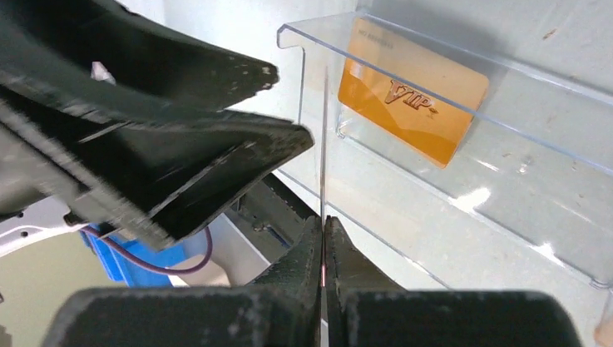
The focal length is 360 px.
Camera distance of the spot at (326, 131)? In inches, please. 11.1
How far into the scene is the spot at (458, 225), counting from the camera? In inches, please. 9.1
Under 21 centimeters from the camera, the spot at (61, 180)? Yes
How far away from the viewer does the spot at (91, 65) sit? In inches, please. 6.8
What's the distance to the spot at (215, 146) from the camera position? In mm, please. 152
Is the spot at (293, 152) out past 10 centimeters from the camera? Yes
